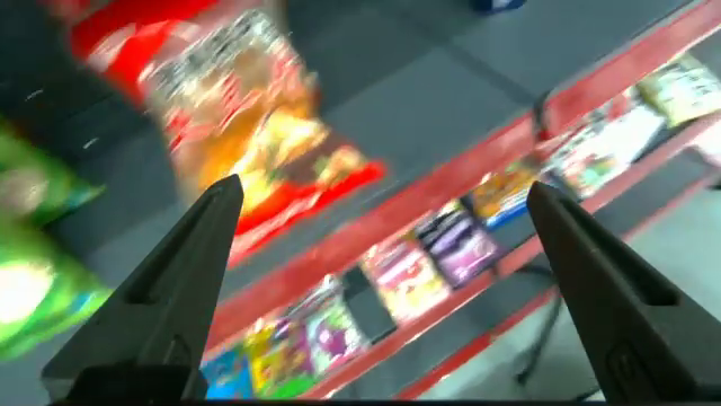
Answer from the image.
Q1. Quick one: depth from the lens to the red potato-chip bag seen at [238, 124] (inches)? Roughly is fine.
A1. 13

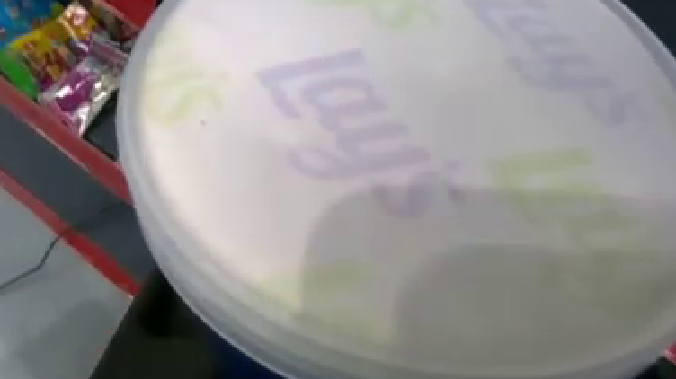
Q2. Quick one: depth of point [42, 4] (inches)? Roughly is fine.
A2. 37

